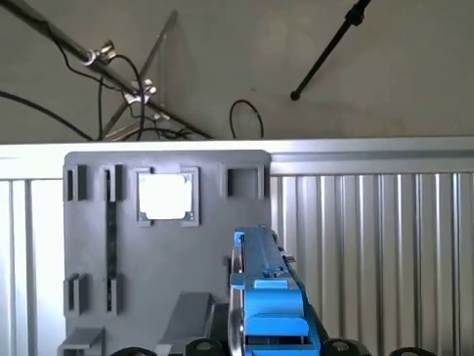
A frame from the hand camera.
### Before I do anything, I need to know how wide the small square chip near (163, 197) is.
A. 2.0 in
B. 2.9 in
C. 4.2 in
A. 2.0 in

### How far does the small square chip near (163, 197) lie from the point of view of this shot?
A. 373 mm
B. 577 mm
A. 373 mm

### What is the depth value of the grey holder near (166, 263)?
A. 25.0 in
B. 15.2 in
B. 15.2 in

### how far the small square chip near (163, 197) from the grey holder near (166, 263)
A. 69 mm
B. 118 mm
A. 69 mm

